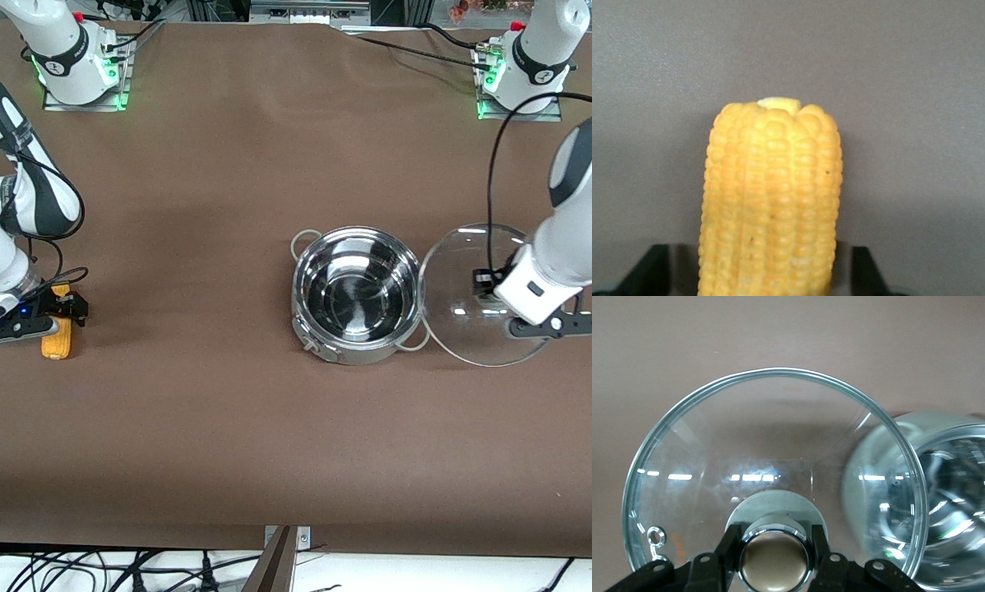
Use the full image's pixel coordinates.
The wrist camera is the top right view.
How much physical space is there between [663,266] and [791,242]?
6.6 cm

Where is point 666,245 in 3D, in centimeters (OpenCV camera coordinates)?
(-5.2, 4.1, 15.1)

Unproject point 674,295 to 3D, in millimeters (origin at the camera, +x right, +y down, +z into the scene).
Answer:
(-51, 65, 159)

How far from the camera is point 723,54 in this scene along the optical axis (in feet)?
0.51

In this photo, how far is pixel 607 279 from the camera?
0.519 ft

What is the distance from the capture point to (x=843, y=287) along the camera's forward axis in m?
0.16

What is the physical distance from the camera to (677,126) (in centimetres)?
15.7

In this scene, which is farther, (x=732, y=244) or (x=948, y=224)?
(x=948, y=224)

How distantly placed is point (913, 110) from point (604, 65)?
0.461ft

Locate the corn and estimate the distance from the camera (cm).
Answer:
[771, 211], 11.2 cm

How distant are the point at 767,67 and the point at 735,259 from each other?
8.3 centimetres

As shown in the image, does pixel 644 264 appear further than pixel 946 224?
No

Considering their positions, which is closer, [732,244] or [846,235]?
[732,244]

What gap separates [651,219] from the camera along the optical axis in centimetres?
15.8

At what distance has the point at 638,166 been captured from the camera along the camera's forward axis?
157 mm

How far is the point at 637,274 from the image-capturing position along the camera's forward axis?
0.420ft

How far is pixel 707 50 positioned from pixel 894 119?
0.09 metres

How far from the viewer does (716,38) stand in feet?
0.51
